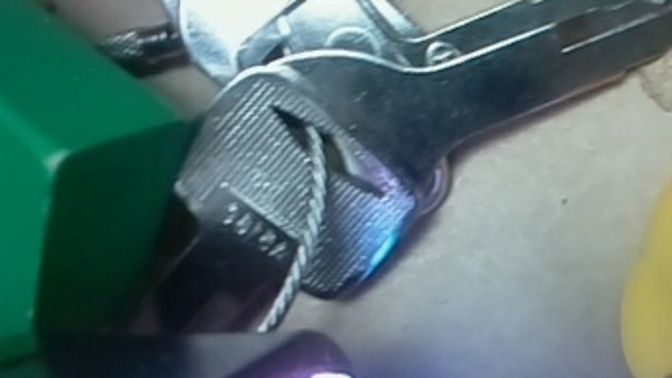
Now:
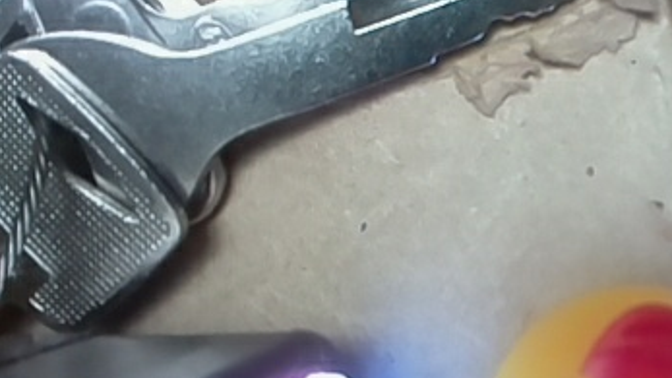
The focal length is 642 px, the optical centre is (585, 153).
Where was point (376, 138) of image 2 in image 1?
[573, 129]
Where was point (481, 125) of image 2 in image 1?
[662, 118]
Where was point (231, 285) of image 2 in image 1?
[453, 251]
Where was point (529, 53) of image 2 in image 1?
out of view
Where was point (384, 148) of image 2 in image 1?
[579, 137]
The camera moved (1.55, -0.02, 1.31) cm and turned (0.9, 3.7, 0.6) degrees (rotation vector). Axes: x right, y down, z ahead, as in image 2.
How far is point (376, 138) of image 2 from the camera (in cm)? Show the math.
Same point in image 1: (573, 129)
Lens distortion: small
Without the rotation = (573, 129) rotated by (-0.9, -3.7, -0.6) degrees = (531, 139)
Disparity in x = 531 - 376 = 155 px
Pixels from centre = 531 - 585 = -54 px
Depth = (focal length * move right - pixels from centre * move ahead) / disparity = (642 * 1.55 - (-54) * 1.31) / 155 = (995.1 - (-70.74)) / 155 = 1065.84 / 155 = 6.9 cm
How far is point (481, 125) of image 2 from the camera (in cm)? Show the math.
Same point in image 1: (662, 118)
Lens distortion: small
Without the rotation = (662, 118) rotated by (-0.9, -3.7, -0.6) degrees = (620, 128)
Disparity in x = 620 - 481 = 139 px
Pixels from centre = 620 - 585 = 35 px
Depth = (focal length * move right - pixels from centre * move ahead) / disparity = (642 * 1.55 - 35 * 1.31) / 139 = (995.1 - 45.85) / 139 = 949.25 / 139 = 6.8 cm
